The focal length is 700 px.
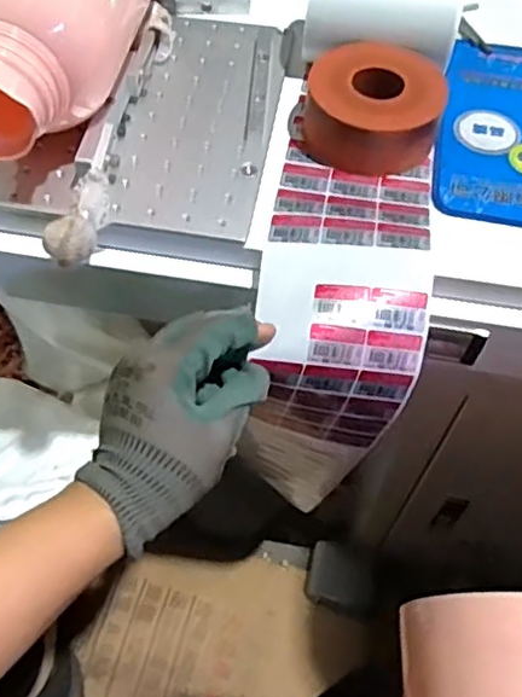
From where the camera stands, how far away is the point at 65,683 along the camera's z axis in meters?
0.80

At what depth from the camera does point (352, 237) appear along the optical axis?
46.7cm

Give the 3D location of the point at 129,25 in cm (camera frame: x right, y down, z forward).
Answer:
(-9.5, -23.6, 48.7)

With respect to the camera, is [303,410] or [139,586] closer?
[303,410]

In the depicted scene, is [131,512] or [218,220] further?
[218,220]

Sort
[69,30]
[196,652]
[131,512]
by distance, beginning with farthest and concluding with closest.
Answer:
1. [196,652]
2. [69,30]
3. [131,512]

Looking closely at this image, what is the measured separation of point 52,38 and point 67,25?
0.02m

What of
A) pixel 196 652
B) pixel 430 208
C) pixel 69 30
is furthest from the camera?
pixel 196 652

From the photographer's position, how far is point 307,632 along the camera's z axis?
0.90 m

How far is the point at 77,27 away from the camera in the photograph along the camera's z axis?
44.2cm

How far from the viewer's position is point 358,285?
0.45m

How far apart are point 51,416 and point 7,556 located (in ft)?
1.39

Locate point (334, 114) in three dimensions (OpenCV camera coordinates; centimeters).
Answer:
(5.1, -16.5, 48.4)

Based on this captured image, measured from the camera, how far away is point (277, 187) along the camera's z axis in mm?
497

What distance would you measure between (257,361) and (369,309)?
0.255ft

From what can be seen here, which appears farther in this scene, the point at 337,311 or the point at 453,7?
the point at 453,7

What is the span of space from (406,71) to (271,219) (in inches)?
5.88

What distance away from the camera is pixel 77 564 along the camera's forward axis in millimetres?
379

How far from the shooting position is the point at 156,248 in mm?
472

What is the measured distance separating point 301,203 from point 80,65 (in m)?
0.18

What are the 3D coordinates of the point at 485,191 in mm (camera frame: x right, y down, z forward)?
(159, -112, 503)

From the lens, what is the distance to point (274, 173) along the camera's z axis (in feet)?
1.65

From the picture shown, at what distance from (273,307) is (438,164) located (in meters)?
0.17
